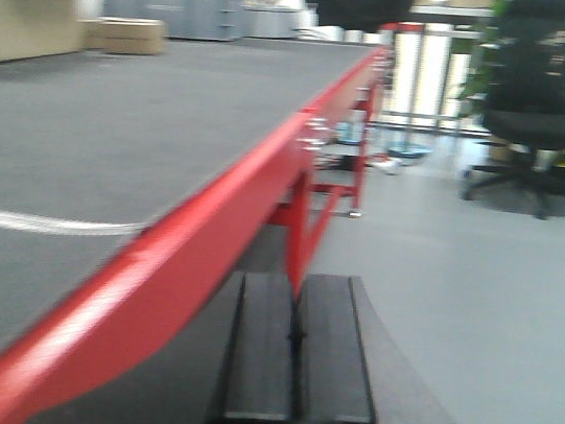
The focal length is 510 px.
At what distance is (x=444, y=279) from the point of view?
6.744 ft

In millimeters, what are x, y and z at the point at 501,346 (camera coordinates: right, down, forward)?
(706, 432, 1673)

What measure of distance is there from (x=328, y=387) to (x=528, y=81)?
3249mm

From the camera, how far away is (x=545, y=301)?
192.7cm

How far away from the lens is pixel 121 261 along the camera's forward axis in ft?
1.311

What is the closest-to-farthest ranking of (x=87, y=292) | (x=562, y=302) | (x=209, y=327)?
(x=209, y=327) < (x=87, y=292) < (x=562, y=302)

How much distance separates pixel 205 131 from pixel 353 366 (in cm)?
74.1

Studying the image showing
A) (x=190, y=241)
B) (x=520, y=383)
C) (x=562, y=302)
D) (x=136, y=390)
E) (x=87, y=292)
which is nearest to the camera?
(x=136, y=390)

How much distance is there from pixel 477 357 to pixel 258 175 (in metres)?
1.244

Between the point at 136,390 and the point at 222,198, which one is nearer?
the point at 136,390

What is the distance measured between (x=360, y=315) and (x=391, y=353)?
1.2 cm

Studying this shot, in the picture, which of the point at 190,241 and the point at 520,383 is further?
the point at 520,383

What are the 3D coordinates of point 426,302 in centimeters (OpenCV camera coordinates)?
(53.0, 33.1, 189.9)

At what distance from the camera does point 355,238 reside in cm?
237.2

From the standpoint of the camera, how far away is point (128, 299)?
360 mm

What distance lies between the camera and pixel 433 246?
2.311 m

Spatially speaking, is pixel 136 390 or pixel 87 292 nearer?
pixel 136 390

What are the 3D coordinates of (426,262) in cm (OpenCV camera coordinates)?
(60.8, 21.2, 217.3)

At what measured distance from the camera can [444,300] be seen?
1909 millimetres

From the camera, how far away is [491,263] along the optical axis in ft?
7.145

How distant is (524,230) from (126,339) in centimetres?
250.0

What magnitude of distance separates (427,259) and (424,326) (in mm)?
500

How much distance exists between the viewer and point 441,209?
8.940 ft
